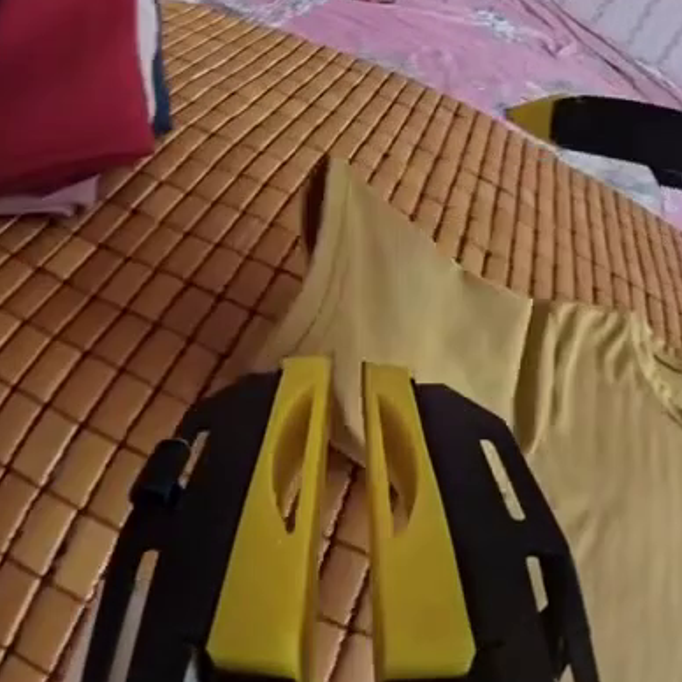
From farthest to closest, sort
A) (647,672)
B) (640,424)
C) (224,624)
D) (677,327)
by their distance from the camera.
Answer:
1. (677,327)
2. (640,424)
3. (647,672)
4. (224,624)

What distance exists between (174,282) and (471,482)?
12.17 inches

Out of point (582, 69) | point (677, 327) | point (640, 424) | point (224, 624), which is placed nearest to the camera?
point (224, 624)

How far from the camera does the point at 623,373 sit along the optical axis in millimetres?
432

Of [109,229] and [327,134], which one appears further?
[327,134]

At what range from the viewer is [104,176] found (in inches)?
15.44

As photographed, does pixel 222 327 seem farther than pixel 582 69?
No

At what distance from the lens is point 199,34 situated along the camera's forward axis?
1.932 feet

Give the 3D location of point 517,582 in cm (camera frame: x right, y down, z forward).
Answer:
(2.7, 3.7, 6.8)

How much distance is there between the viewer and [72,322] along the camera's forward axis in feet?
1.01

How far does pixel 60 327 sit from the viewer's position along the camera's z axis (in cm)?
30.3

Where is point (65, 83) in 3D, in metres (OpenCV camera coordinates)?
(-0.202, -0.189, 0.304)

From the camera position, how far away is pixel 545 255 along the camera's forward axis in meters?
0.50

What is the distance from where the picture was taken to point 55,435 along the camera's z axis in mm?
262

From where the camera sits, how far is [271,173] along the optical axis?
1.466 feet

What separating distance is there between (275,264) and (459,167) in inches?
11.24

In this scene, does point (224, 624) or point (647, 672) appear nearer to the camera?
point (224, 624)

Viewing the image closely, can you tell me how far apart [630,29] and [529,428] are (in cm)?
181.0

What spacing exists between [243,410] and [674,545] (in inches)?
16.26

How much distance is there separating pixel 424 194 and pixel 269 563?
46.9 centimetres

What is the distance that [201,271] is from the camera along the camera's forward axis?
0.36 meters

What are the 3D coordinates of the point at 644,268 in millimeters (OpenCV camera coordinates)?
(384, -95, 555)

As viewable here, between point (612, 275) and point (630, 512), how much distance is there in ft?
0.96
